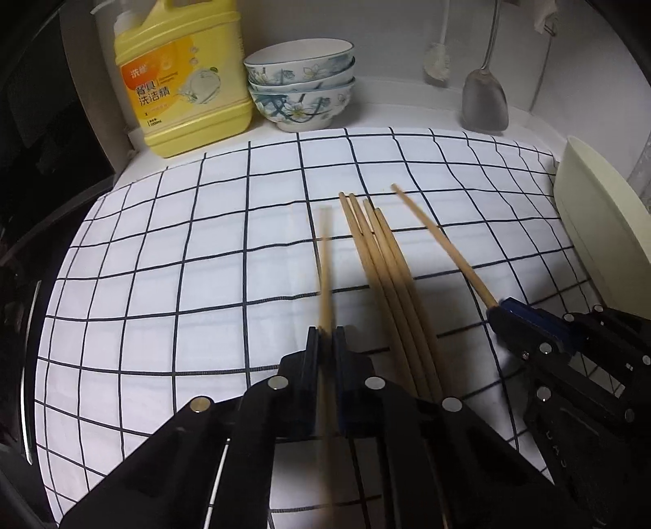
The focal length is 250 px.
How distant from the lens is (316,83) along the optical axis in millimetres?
182

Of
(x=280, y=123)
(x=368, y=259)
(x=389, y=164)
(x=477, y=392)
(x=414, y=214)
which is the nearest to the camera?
(x=477, y=392)

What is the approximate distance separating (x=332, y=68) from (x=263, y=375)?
25.0 centimetres

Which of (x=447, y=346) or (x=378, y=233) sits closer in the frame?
(x=447, y=346)

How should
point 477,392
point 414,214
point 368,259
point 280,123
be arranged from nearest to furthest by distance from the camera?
point 477,392
point 368,259
point 414,214
point 280,123

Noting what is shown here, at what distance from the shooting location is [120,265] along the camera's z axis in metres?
0.153

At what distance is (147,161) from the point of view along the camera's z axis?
0.246 metres

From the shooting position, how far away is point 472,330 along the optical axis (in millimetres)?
127

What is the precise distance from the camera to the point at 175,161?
0.235 m

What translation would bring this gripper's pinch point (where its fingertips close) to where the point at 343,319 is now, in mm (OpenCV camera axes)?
(10, -9, 2)

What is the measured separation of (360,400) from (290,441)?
2.11 inches

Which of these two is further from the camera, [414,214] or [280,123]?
[280,123]

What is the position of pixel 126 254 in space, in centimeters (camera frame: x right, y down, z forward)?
(-16.6, -1.4, 15.8)

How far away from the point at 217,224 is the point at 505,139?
349 mm

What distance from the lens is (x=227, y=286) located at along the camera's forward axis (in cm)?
14.5

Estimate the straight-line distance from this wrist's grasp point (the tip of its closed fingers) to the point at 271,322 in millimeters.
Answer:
31

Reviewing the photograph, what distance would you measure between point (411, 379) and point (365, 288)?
0.058 metres

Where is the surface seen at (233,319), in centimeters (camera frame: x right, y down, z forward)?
(-5.2, 2.7, 13.4)

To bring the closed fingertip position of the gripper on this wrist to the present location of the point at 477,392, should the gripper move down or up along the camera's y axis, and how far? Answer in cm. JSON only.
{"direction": "down", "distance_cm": 3.2}

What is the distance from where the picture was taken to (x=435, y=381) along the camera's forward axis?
113 millimetres

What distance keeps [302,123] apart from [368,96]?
147 millimetres

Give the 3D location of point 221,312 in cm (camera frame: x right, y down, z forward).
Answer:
(-6.1, 2.4, 13.6)

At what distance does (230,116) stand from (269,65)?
8.6 centimetres

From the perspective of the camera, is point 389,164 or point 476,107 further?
point 476,107

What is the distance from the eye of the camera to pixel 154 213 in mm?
179

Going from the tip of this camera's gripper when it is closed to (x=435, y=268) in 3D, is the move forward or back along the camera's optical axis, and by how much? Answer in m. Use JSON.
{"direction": "forward", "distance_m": 0.020}

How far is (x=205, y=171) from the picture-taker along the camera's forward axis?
197 millimetres
